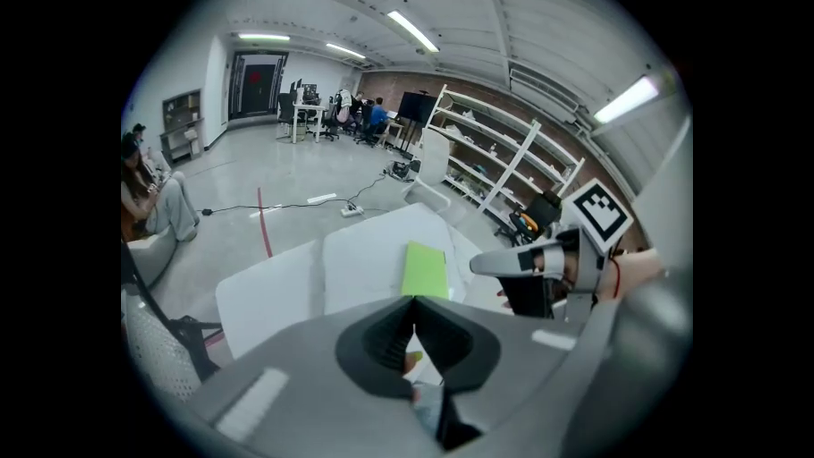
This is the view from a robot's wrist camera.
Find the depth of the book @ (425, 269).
0.45m
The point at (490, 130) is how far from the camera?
1.88m
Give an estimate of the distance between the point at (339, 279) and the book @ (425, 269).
0.27m
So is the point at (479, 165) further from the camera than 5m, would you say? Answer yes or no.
no
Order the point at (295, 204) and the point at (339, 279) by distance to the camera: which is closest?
the point at (339, 279)
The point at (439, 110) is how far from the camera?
2.30m
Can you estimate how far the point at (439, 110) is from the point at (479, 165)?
1.48m
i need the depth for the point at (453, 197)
2.53m
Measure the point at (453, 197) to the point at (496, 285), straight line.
1.76m
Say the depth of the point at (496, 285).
1.31m
